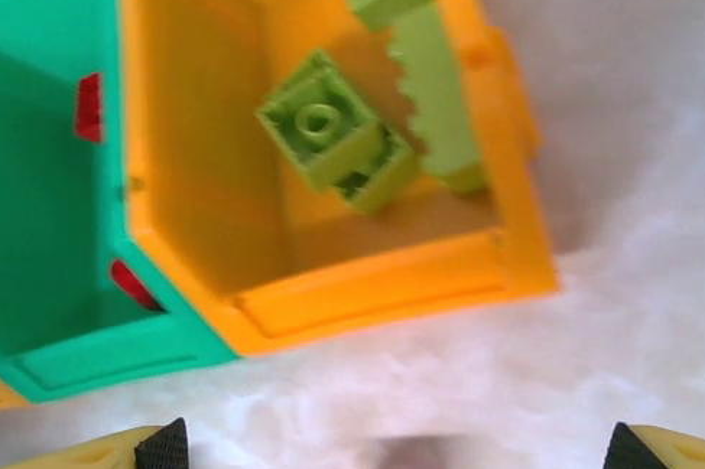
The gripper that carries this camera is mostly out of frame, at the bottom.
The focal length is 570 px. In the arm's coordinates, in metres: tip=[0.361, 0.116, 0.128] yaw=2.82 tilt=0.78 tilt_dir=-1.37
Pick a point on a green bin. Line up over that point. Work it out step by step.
Green bin: pixel (119, 357)
Where the gripper would land: (543, 404)
Error right in the picture ~ -0.163 m
Error up in the picture ~ 0.016 m
Picture right, in the arm's axes = (cos(yaw), sin(yaw)) = (cos(2.82), sin(2.82)) = (-0.949, 0.316)
Picture up, in the arm's axes = (-sin(yaw), cos(yaw)) = (-0.316, -0.949)
Move = error right * picture right + error up * picture up = -0.163 * (-0.949, 0.316) + 0.016 * (-0.316, -0.949) = (0.150, -0.067) m
Goal = tip + move = (0.361, 0.116) + (0.150, -0.067) = (0.511, 0.049) m
Length of the move = sqrt(0.150**2 + (-0.067)**2) = 0.164 m
Lined up before the move (within 0.02 m)? 0.164 >= 0.02, so no
